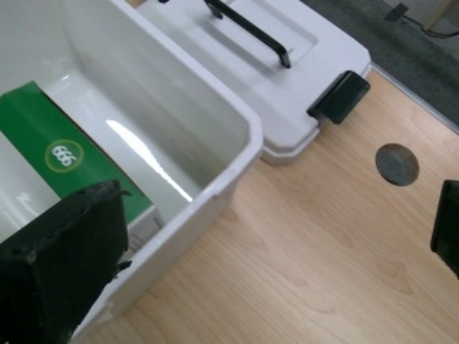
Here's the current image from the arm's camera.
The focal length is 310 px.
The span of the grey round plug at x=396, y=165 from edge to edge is 0.047 metres.
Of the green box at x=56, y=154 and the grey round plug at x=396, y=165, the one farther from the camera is the grey round plug.
